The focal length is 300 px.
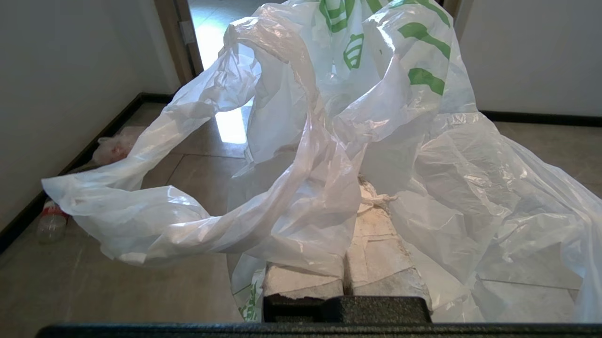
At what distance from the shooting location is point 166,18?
1.322m

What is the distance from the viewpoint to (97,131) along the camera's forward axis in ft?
4.007

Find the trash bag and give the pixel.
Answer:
[329, 141]

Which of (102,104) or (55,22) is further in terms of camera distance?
(102,104)

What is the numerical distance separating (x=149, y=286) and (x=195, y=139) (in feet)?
2.091

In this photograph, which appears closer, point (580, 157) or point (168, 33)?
point (580, 157)

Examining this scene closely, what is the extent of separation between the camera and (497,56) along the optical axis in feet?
3.802

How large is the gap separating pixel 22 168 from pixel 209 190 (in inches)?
22.26

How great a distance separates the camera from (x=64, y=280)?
82.5cm

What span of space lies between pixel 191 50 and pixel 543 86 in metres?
1.563

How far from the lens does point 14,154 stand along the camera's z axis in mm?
913

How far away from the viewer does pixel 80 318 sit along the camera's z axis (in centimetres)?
74.8

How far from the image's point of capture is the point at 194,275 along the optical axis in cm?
82.8

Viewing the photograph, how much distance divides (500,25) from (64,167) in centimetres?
164.6

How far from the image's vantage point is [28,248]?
90.3 cm

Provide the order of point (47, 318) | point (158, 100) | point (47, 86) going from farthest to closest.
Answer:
point (158, 100) > point (47, 86) > point (47, 318)

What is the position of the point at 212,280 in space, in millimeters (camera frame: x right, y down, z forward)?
(-241, 297, 818)

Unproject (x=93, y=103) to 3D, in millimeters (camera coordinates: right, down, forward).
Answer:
(-825, -264, 1194)
